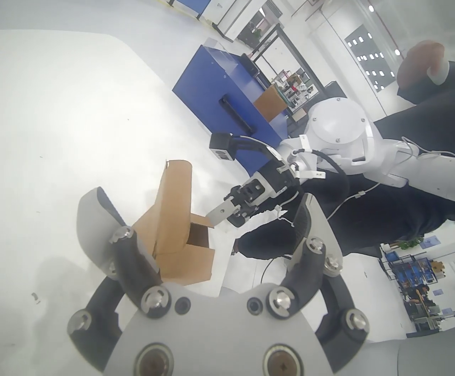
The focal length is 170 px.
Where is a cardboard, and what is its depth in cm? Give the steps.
Pixel: (269, 103)
Edges: (262, 93), (278, 113)
Span in pixels = √((278 − 262)² + (113 − 93)²) = 26 px
Actual span ≈ 8.2 cm
Depth = focal length × actual span ÷ span in pixels = 170 × 8.2 ÷ 26 = 53.6 cm
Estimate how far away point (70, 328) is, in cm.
5.8
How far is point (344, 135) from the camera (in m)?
0.230
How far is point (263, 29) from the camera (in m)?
5.022
